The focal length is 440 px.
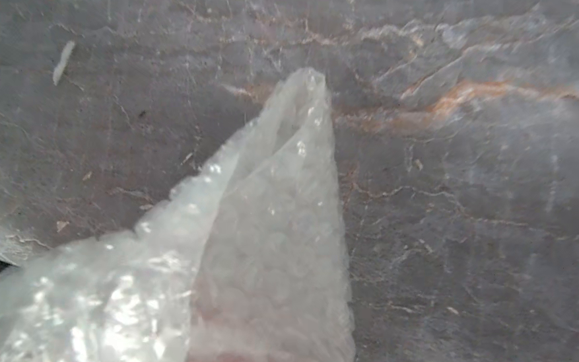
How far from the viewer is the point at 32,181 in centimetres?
23.2

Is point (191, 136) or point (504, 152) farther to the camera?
point (191, 136)

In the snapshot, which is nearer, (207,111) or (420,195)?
(420,195)

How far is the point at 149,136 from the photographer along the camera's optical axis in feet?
0.736

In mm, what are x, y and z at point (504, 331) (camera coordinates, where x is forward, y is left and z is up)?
(172, -86, -56)

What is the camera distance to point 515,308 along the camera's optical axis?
17.3 centimetres

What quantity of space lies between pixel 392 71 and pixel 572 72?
0.077 meters

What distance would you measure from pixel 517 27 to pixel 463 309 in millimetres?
118

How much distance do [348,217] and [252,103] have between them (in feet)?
0.231

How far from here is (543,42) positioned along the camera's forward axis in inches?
7.55

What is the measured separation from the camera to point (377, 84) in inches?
8.07

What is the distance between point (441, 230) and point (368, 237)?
0.031m

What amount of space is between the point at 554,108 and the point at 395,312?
0.106m

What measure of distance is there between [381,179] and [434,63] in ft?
0.182

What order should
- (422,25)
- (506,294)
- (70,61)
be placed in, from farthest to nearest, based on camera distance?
(70,61)
(422,25)
(506,294)

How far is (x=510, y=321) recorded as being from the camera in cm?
17.2

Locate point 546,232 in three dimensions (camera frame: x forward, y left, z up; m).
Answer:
(0.177, -0.106, -0.020)

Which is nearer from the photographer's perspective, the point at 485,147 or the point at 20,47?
the point at 485,147

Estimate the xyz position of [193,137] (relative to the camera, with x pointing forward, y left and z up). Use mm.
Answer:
(219, 46, 20)

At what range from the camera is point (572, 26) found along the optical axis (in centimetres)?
19.1

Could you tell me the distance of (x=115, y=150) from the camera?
0.226 meters

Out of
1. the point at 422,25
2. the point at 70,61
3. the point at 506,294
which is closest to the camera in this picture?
the point at 506,294

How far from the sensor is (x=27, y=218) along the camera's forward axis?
0.745 ft
